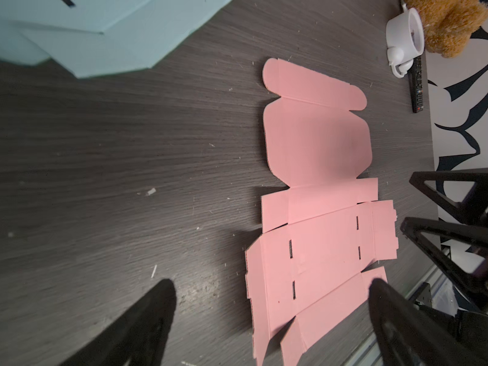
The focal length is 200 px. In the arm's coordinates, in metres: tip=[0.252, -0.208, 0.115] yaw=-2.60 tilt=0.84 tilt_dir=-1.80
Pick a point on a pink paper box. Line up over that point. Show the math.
Pink paper box: pixel (307, 258)
Spot straight below the gripper: (195, 248)
Error right in the picture ≈ 0.138 m
Error up in the picture ≈ -0.031 m
Picture right, in the arm's axes = (cos(yaw), sin(yaw)) = (cos(-2.60), sin(-2.60)) = (-0.857, -0.516)
Picture up, in the arm's axes = (-sin(yaw), cos(yaw)) = (0.516, -0.857)
Move = error right * picture right + error up * picture up = 0.138 * (-0.857, -0.516) + (-0.031) * (0.516, -0.857) = (-0.134, -0.045) m
New position = tip + move = (0.252, -0.208) + (-0.134, -0.045) = (0.118, -0.253) m
Distance to move = sqrt((-0.134)^2 + (-0.045)^2) = 0.141 m
Lined up to begin with (within 0.02 m)? 0.141 >= 0.02, so no
